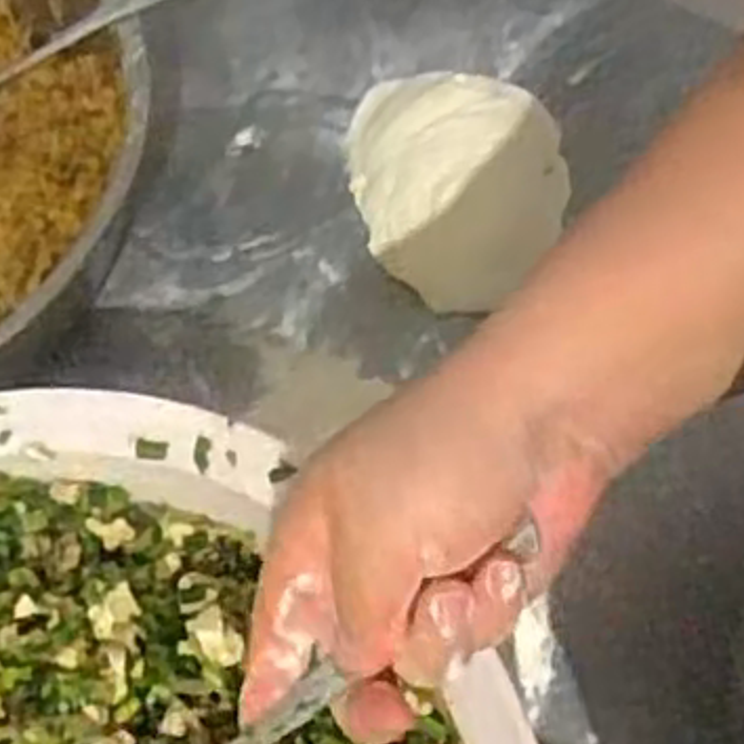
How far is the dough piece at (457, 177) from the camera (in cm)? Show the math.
Endpoints: (457, 72), (457, 314)
Real size ≈ 11.8 cm
Size in the image = 314 − 72 = 242 px
Focal length ≈ 1330 px
Depth = focal length × real size ÷ size in the image = 1330 × 11.8 ÷ 242 = 64.9 cm
